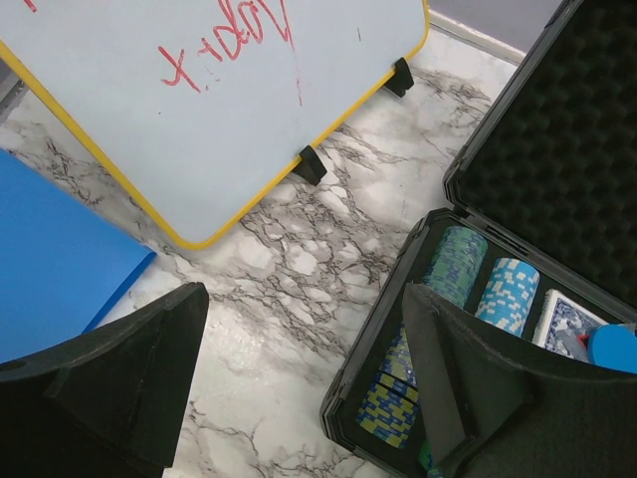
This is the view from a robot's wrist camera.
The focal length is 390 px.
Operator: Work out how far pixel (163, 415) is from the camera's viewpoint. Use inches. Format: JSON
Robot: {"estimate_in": 4.3}
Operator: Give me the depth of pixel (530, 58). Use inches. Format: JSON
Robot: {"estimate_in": 12.4}
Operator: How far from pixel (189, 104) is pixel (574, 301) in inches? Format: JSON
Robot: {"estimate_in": 13.8}
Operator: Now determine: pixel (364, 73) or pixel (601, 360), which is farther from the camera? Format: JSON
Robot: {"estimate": "pixel (364, 73)"}
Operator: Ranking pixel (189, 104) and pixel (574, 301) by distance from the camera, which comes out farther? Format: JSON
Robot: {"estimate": "pixel (574, 301)"}
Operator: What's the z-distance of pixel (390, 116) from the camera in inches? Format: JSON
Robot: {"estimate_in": 16.8}
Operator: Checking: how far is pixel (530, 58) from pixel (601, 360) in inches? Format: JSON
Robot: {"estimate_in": 9.7}
